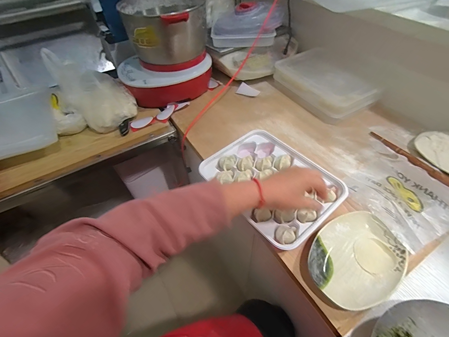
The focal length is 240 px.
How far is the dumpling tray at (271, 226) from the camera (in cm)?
54.6
